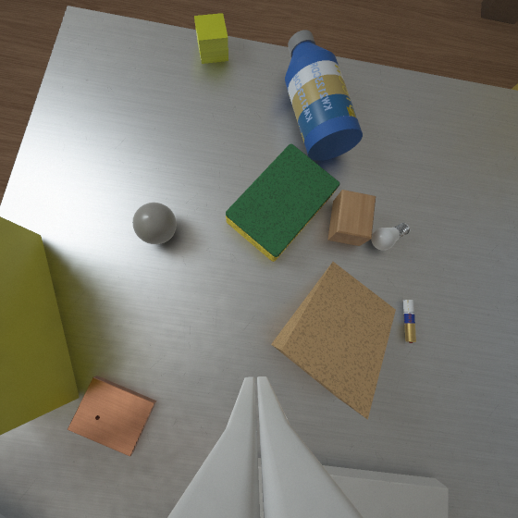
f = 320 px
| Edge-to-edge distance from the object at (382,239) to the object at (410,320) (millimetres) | 57 |
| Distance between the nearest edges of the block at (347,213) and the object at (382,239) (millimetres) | 9 |
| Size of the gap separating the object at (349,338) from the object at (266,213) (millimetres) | 48 |
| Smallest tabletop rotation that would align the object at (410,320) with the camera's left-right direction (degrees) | 88 |
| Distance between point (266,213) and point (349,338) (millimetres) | 146 |
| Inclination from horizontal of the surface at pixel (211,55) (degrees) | 90 |
